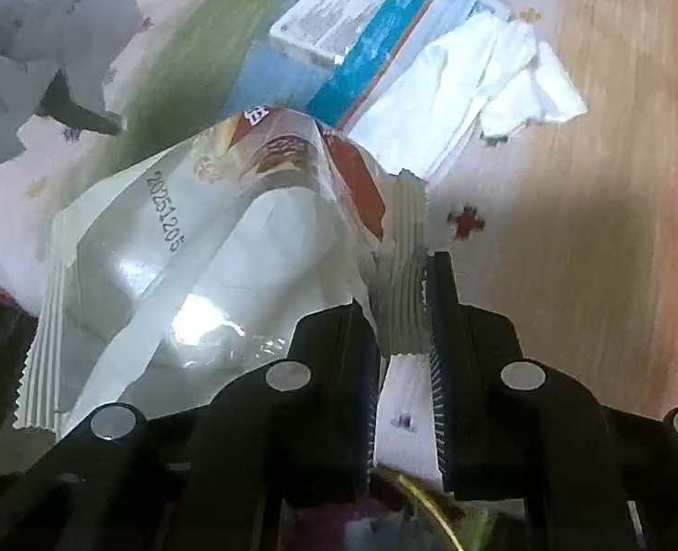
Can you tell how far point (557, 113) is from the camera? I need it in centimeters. 31.0 centimeters.
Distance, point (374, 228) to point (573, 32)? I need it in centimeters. 30.2 centimeters.
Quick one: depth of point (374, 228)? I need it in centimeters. 12.2 centimeters.
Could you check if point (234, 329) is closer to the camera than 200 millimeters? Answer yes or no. Yes.
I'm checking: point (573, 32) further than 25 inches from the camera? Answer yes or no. No.
